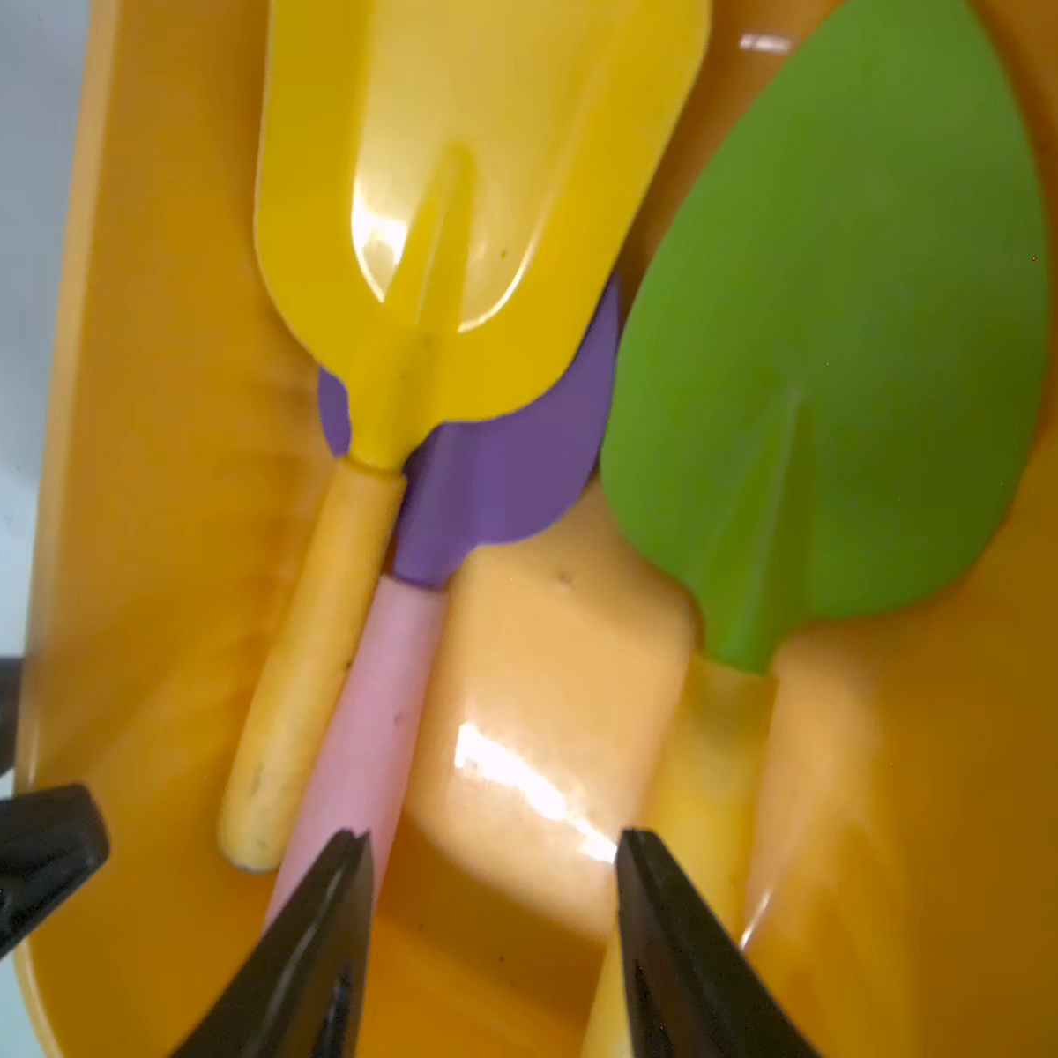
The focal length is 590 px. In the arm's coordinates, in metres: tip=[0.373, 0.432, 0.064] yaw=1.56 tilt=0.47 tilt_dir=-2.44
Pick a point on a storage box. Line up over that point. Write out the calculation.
Storage box: pixel (145, 514)
Spot straight below the gripper: (545, 731)
Error right in the image ≈ -0.075 m
Error up in the image ≈ 0.049 m
Image right, in the arm's axes = (cos(yaw), sin(yaw)) = (cos(1.56), sin(1.56)) = (0.011, 1.000)
Image up, in the arm's axes = (-sin(yaw), cos(yaw)) = (-1.000, 0.011)
Move = error right × image right + error up × image up = -0.075 × (0.011, 1.000) + 0.049 × (-1.000, 0.011) = (-0.050, -0.074) m
Target = tip + move = (0.373, 0.432) + (-0.050, -0.074) = (0.323, 0.358) m
Distance to move = √((-0.050)² + (-0.074)²) = 0.089 m
Lined up to begin with (within 0.02 m)? 0.089 ≥ 0.02, so no
